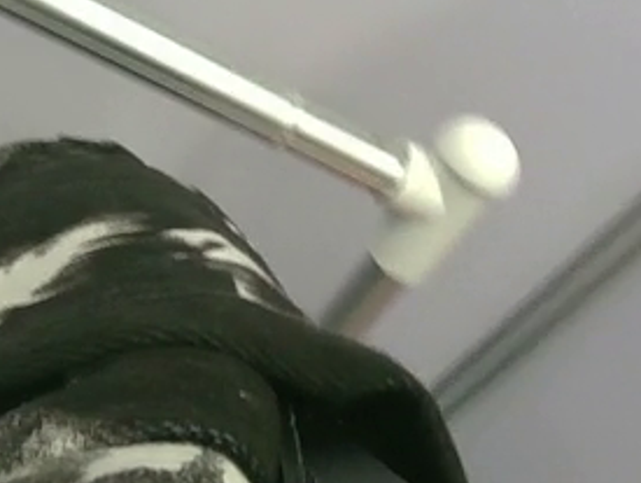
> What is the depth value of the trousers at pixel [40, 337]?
11.2 cm
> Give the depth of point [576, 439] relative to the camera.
72.7 cm
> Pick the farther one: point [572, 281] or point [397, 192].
point [572, 281]
